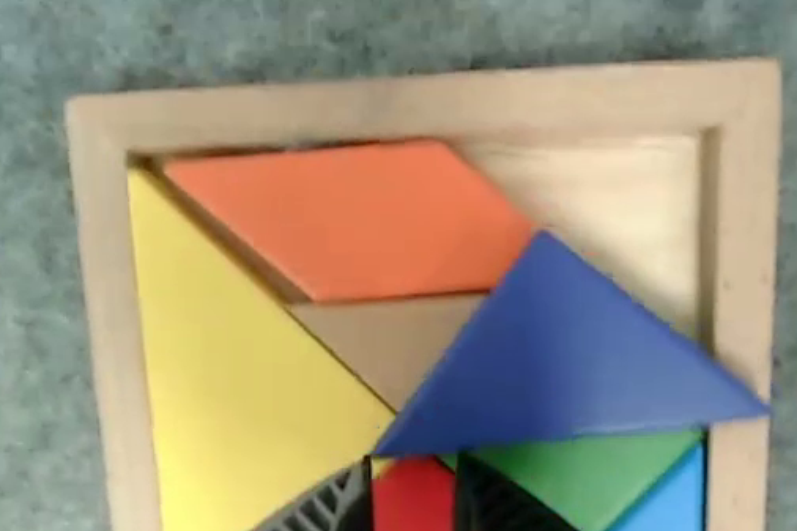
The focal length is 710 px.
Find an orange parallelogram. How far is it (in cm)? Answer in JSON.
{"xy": [344, 213], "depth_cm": 12.2}
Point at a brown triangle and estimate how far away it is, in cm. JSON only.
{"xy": [385, 339], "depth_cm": 12.4}
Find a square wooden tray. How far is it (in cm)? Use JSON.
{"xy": [422, 100], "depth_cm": 12.0}
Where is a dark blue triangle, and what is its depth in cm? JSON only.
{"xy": [566, 355], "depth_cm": 12.0}
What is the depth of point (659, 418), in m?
0.119
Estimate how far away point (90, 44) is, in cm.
13.0
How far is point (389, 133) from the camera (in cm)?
12.1
